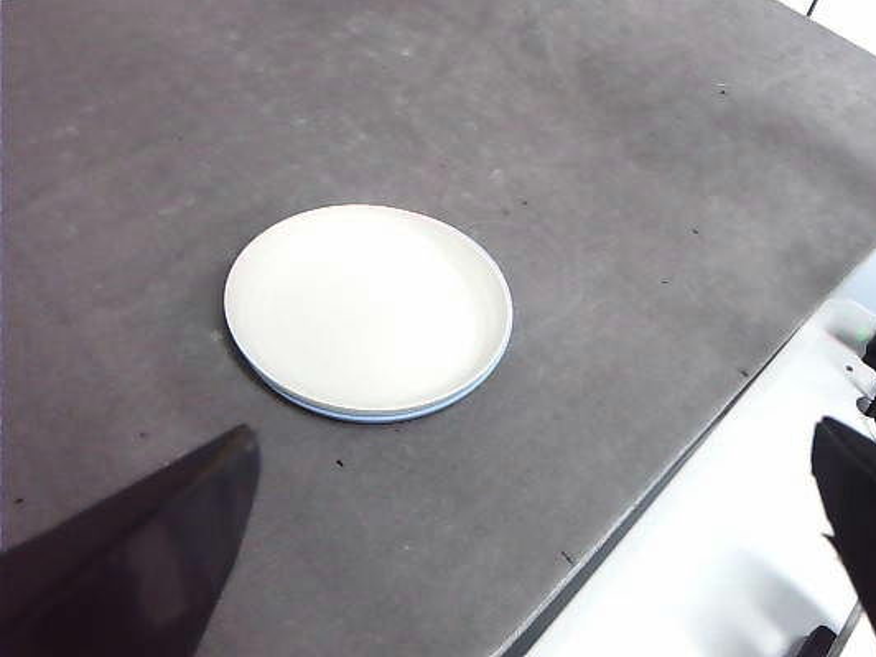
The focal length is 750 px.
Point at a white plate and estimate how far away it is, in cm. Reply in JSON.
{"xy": [371, 312], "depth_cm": 57.4}
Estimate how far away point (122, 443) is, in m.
0.472
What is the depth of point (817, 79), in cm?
95.8
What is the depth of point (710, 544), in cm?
50.7
